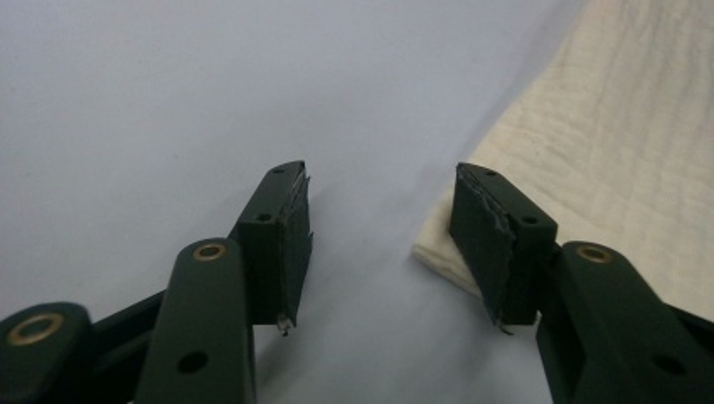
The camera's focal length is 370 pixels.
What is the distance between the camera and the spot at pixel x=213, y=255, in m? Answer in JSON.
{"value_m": 0.072}
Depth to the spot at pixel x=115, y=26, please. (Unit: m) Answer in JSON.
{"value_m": 0.146}
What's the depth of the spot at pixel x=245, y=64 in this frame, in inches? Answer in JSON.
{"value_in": 5.5}
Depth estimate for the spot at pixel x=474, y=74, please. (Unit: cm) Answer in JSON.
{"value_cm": 14.6}
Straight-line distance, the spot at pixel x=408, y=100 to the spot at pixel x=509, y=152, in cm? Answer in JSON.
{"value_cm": 4.1}
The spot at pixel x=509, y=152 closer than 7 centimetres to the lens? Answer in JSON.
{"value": false}
